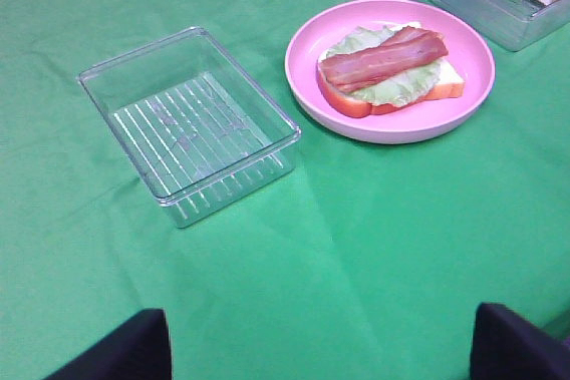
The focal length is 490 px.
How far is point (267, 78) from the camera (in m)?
0.536
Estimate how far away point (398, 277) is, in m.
0.394
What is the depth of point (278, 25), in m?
0.593
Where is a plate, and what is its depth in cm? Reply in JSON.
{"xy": [426, 119], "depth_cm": 49.0}
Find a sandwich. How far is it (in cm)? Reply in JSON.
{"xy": [382, 71], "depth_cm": 49.2}
